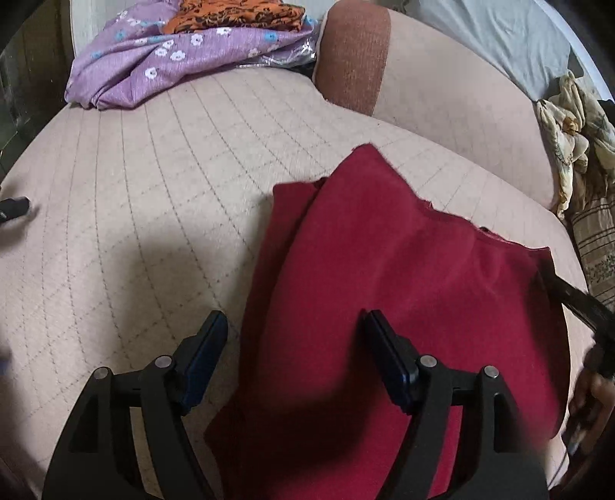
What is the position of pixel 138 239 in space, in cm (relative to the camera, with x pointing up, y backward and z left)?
(0.8, -13.9, 10.9)

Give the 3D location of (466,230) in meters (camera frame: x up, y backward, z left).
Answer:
(0.015, -0.141, -0.126)

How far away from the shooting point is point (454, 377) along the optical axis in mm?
61

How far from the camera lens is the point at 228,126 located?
0.216 meters

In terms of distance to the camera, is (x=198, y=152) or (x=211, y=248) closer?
(x=211, y=248)

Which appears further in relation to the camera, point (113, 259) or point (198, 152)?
point (198, 152)

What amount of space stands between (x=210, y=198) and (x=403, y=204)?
0.134 metres

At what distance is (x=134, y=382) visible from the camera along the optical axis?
59 millimetres

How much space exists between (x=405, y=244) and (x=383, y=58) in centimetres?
32.4

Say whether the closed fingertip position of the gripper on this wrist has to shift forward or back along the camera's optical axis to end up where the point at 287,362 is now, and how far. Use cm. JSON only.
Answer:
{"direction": "back", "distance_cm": 4.1}

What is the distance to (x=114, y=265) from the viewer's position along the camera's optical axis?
0.126 m

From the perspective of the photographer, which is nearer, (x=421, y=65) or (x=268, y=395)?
(x=268, y=395)

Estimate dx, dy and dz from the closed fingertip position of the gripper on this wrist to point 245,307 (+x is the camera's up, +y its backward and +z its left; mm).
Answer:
(2, 0, 29)

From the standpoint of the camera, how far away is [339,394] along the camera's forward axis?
3.42 inches

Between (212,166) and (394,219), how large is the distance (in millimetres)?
149

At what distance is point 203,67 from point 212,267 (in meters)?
0.292

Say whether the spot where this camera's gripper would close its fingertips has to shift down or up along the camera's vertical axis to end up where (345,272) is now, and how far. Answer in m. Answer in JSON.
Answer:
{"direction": "up", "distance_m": 0.024}

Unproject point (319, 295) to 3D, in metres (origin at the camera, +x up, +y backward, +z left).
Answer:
(-0.020, -0.104, -0.011)

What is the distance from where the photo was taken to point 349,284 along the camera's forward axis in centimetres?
11.1

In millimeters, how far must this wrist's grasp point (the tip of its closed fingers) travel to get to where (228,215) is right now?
81

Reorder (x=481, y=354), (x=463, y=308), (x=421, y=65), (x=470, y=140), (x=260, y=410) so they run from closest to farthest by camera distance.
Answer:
(x=260, y=410) < (x=481, y=354) < (x=463, y=308) < (x=421, y=65) < (x=470, y=140)

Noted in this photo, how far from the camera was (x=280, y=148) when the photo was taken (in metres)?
0.211

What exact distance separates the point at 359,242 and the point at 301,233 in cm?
3.0

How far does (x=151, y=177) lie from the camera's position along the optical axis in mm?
168

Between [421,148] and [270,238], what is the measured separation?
0.932 ft

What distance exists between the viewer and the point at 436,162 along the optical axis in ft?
0.878

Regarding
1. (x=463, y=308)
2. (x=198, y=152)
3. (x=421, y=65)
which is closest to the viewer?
(x=463, y=308)
